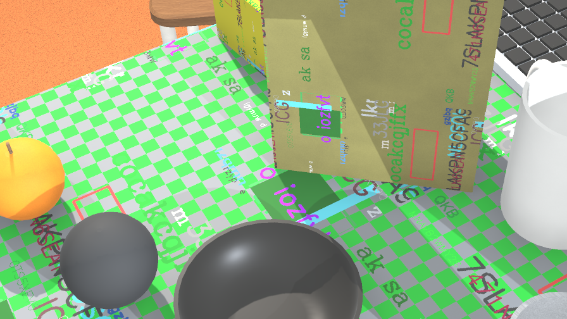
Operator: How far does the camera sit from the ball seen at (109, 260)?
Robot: ~577 mm
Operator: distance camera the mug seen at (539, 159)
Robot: ~584 mm
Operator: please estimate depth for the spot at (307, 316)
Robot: ~605 mm
